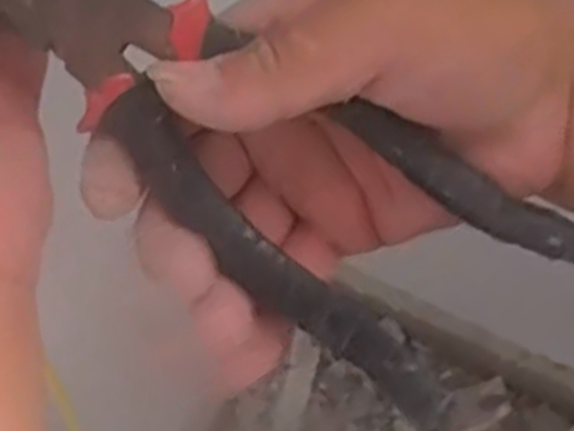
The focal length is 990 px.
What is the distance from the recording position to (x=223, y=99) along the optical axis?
0.823ft

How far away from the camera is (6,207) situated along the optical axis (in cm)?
24.1

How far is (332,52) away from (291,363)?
639 mm

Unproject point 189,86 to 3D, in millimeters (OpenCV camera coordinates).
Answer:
(-24, -32, 249)

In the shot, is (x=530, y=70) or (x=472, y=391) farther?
(x=472, y=391)

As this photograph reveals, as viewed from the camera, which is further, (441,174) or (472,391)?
(472,391)

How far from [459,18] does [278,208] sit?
0.265ft

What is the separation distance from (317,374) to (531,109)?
63.0 centimetres

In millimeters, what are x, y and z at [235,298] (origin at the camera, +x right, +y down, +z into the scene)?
(-14, 23, 275)

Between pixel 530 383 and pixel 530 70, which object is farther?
pixel 530 383

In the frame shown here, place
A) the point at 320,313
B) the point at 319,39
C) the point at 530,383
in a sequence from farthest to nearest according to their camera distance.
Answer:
the point at 530,383 > the point at 320,313 > the point at 319,39

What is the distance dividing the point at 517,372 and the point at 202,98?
68.3 cm

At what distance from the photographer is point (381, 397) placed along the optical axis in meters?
0.880

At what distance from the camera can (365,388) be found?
891mm

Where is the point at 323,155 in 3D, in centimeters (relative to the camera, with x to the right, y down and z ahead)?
(1.1, -1.8, 29.8)

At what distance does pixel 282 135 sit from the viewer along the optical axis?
0.295 m

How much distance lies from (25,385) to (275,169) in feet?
0.329

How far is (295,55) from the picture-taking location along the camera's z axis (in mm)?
253

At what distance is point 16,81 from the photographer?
0.978 feet

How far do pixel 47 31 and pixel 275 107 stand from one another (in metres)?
0.068

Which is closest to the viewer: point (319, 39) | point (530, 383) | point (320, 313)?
point (319, 39)

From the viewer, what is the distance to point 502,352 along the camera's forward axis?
876mm

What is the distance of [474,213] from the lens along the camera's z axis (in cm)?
28.0
